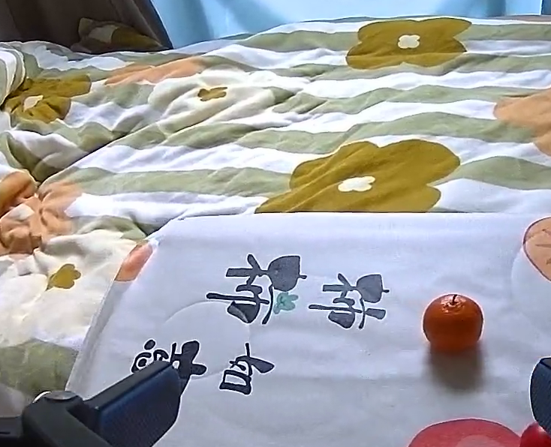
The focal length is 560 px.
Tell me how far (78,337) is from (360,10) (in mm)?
1291

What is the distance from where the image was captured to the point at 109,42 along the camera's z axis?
1640 millimetres

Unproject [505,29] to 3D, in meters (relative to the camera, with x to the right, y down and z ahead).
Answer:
(0.502, -0.441, 1.125)

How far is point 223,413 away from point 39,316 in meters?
0.484

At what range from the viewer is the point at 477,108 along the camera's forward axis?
2.990ft

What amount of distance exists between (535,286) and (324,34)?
3.503 ft

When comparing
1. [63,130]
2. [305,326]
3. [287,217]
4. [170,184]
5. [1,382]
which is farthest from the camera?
[63,130]

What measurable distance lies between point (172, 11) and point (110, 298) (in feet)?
4.879

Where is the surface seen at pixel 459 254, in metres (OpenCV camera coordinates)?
(0.134, 0.023, 0.394)

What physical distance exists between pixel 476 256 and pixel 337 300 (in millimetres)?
107

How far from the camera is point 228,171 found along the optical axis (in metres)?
0.928

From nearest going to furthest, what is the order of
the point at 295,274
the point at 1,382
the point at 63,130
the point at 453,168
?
the point at 295,274, the point at 1,382, the point at 453,168, the point at 63,130

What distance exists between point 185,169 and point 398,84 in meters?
0.439

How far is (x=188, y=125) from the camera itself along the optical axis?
1.076m

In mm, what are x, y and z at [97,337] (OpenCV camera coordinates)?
(-131, 81, 388)

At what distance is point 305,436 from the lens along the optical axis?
0.302m

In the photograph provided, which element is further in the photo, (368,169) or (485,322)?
(368,169)

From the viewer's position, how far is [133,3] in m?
1.637

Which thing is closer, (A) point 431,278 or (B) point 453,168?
(A) point 431,278

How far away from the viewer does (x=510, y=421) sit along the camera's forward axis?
278 mm

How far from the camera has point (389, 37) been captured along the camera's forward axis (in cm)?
121.3

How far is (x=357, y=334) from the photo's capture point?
1.163 ft

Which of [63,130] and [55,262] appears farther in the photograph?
[63,130]
